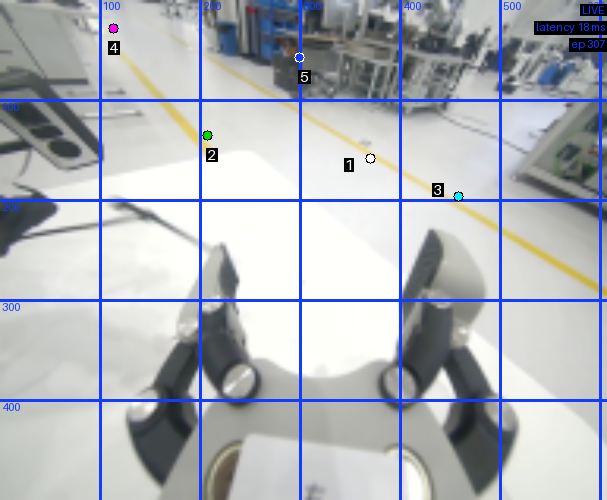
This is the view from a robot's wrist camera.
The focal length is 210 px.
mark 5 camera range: 10.9 ft
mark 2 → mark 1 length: 5.6 ft
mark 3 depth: 6.6 ft
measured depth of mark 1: 7.6 ft
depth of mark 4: 15.0 ft
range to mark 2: 7.0 ft
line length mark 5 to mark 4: 15.4 ft
